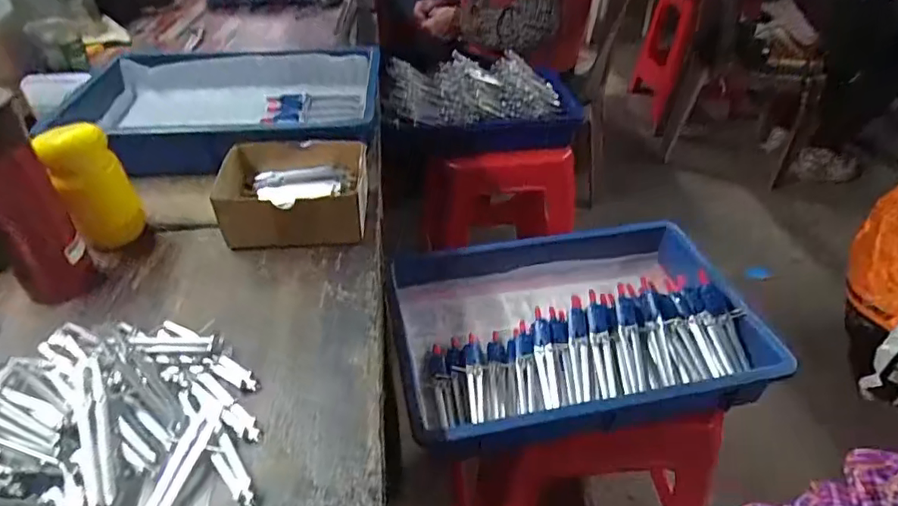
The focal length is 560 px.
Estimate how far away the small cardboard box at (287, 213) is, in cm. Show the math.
Edge pixels: (209, 195), (367, 194)
True size ≈ 18.7 cm
Size in the image = √((367 − 209)² + (195 − 194)²) = 158 px
Depth = focal length × true size / size in the image = 560 × 18.7 / 158 = 66.3 cm
